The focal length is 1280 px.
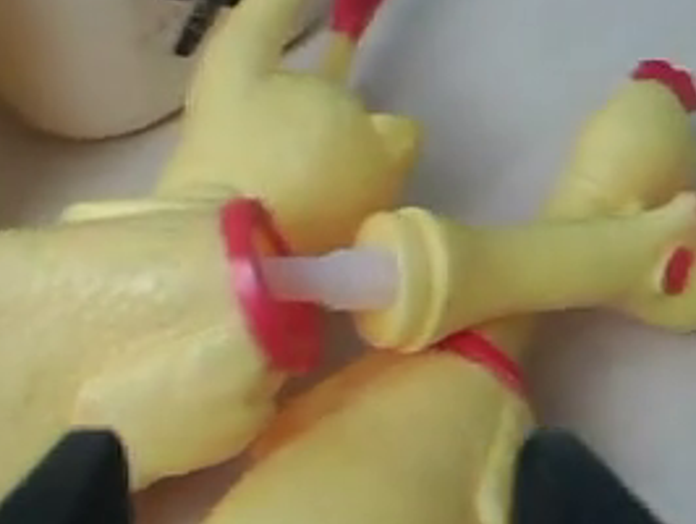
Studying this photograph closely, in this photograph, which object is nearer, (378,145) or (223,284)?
(223,284)

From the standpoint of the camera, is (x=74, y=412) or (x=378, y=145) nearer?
(x=74, y=412)

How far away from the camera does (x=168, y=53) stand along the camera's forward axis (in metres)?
0.513

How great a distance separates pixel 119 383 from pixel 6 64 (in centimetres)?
20.4

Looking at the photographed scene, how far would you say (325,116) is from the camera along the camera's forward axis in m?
0.423

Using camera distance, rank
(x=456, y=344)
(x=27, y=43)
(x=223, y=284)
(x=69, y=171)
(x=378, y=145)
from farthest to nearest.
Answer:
(x=69, y=171) → (x=27, y=43) → (x=378, y=145) → (x=456, y=344) → (x=223, y=284)

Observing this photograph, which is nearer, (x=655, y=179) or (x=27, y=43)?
(x=655, y=179)

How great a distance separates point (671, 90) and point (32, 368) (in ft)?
0.818

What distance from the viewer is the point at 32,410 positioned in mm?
349

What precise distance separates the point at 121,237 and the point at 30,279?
0.089 ft

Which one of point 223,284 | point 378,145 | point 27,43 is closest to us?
point 223,284

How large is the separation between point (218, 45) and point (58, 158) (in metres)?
0.121

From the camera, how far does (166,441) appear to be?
0.349 meters

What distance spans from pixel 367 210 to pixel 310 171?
0.089ft

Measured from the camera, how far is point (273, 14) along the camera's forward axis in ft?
1.526

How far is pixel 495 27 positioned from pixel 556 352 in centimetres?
18.9

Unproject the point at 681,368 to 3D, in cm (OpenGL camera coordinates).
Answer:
(11.2, -3.5, -44.2)

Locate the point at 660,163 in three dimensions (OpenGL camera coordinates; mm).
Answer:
(106, 34, -441)

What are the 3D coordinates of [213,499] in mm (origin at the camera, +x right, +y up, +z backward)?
(-44, -77, -423)

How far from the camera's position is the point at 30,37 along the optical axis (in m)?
0.483

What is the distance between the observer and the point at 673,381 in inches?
17.28

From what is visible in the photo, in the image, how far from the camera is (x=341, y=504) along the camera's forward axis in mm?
339

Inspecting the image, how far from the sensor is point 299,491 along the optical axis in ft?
1.128
